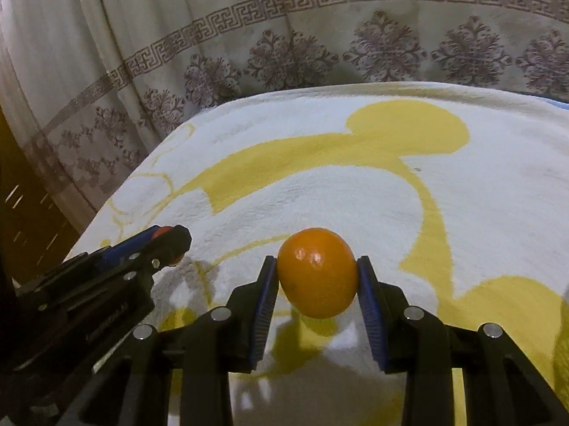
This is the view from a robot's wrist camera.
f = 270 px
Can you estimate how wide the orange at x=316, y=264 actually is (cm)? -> About 3.4 cm
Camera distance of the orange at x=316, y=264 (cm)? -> About 10.6 cm
